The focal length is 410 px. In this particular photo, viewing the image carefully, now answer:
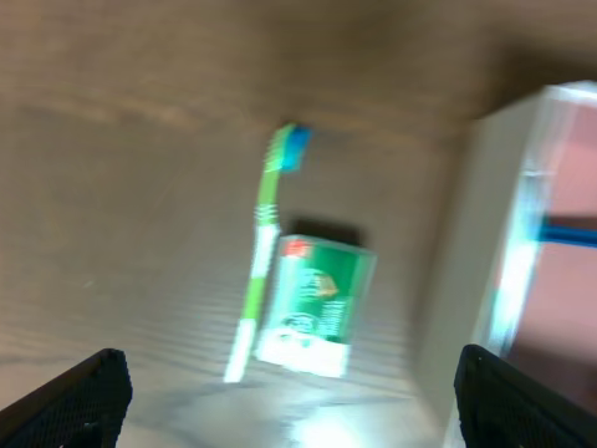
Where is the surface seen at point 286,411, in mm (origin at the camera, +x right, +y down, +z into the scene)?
(-9, 138, 296)

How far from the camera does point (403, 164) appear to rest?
0.929ft

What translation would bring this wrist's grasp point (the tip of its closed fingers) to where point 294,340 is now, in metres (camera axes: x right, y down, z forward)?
(0.002, 0.042, 0.168)

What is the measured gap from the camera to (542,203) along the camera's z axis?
28.3 centimetres

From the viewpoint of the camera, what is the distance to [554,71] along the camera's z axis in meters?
0.278

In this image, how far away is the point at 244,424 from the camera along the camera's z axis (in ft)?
0.976

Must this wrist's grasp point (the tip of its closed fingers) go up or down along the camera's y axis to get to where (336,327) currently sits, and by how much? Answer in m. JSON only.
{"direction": "down", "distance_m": 0.033}

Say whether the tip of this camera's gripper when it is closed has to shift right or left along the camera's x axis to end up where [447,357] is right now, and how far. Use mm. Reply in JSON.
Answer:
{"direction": "right", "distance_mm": 92}

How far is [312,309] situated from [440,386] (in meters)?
0.087

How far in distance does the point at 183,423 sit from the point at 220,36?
282 millimetres

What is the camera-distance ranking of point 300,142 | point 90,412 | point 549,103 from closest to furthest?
point 90,412, point 549,103, point 300,142

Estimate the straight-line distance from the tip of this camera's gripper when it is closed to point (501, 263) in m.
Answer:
0.157

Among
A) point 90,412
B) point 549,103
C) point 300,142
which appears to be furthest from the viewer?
point 300,142

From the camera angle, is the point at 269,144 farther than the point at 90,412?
Yes

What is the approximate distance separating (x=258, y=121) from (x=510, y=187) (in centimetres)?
16.3

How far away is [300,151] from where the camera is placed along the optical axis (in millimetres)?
279

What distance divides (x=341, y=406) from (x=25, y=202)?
27.6 centimetres

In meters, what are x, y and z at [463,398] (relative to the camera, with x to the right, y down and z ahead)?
(0.037, 0.040, 0.093)

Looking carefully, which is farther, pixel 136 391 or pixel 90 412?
pixel 136 391

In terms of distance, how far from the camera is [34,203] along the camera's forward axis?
0.287m

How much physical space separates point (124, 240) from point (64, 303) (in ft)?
0.220

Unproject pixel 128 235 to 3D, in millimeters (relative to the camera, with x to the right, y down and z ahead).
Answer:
(-123, 9, 288)

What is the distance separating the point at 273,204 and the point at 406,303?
0.117 m

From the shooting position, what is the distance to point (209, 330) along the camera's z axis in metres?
0.292

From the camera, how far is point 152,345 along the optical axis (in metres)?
0.293

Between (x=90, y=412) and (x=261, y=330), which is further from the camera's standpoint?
(x=261, y=330)

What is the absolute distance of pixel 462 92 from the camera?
279 mm
